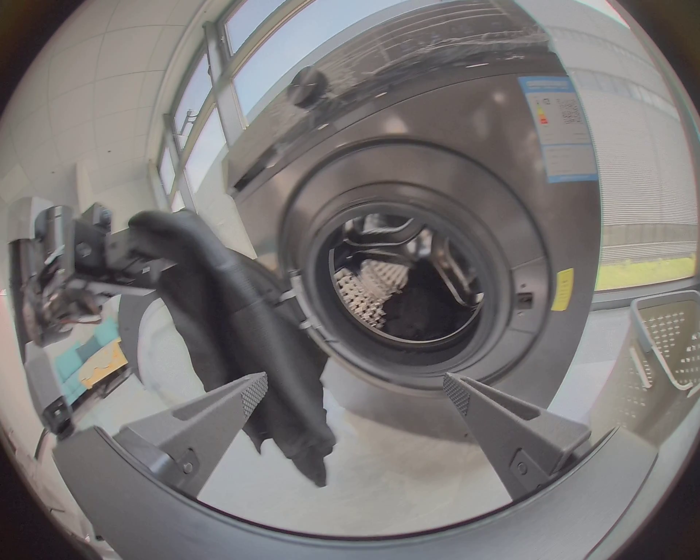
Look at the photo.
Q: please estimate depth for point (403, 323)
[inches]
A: Approx. 16.6 inches
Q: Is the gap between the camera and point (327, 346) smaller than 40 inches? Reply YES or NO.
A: YES
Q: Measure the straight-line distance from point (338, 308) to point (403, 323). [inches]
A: Approx. 6.1 inches
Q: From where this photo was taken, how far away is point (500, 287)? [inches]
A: Approx. 7.6 inches
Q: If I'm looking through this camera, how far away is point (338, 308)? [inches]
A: Approx. 16.2 inches
